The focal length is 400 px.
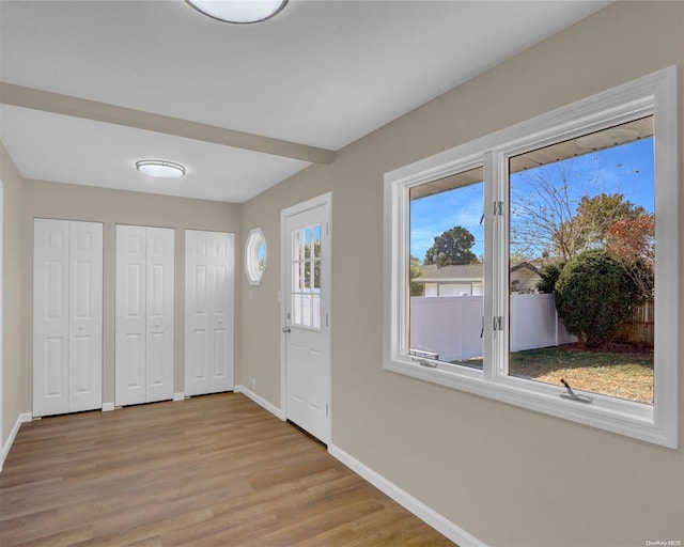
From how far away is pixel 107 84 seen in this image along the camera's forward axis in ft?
7.07

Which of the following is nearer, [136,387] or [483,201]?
[483,201]

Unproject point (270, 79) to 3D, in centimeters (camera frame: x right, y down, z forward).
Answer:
(-38, -103, 213)

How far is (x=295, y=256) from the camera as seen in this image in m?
3.99

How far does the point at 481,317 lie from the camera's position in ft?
7.08

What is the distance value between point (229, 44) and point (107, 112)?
1070mm

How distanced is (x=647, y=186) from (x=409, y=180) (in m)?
1.32

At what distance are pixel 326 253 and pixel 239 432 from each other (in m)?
1.90

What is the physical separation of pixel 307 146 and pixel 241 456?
255 cm

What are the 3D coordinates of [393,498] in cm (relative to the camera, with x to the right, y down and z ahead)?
(33, 145, 258)

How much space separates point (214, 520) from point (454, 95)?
2821mm

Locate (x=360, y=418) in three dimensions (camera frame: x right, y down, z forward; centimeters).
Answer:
(14, 107, 296)

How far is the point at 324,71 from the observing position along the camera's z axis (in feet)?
6.71

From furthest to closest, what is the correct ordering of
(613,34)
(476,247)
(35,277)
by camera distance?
1. (35,277)
2. (476,247)
3. (613,34)

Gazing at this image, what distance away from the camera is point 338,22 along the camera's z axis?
166 cm

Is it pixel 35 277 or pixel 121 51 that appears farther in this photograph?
pixel 35 277

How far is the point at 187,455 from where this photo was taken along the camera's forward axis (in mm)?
3264

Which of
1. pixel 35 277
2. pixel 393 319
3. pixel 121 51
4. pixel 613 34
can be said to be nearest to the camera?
pixel 613 34

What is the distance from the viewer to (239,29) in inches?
66.4

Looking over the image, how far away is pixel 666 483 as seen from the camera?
1.39 metres

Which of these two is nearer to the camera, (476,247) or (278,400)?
(476,247)

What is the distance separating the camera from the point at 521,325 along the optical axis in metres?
2.02

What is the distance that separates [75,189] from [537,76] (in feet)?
14.9
